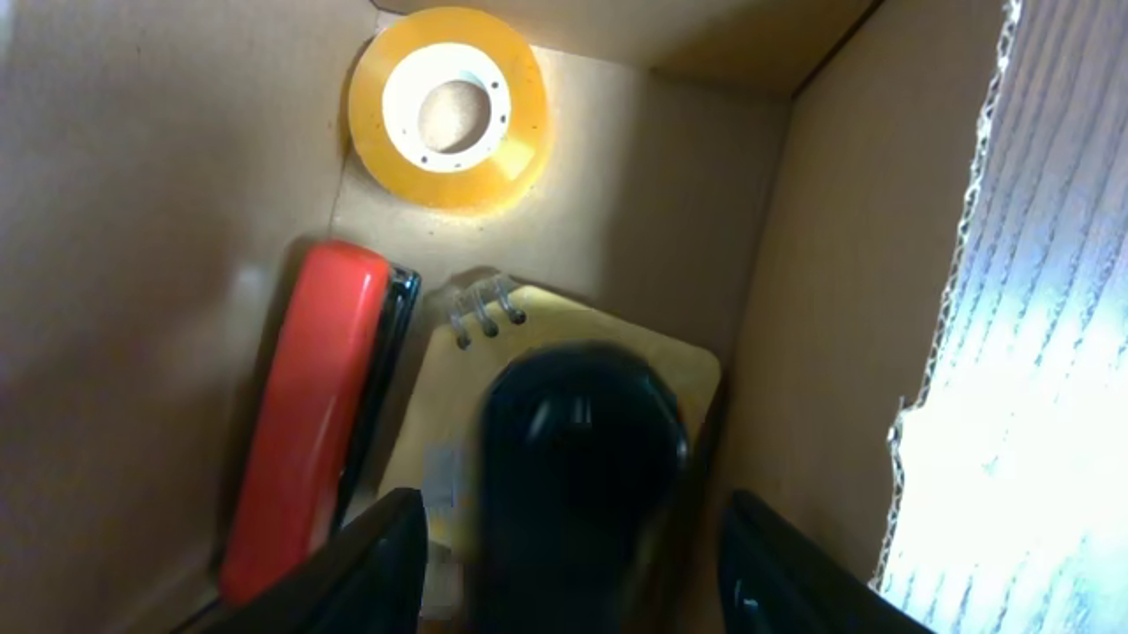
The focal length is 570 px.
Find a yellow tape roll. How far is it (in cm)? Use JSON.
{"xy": [450, 110], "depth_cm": 16.5}
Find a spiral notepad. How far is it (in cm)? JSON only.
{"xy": [462, 377], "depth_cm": 16.4}
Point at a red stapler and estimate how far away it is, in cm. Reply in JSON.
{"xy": [312, 414], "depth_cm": 14.2}
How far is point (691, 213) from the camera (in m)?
0.17
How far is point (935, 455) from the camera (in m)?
0.17
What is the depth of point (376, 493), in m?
0.17
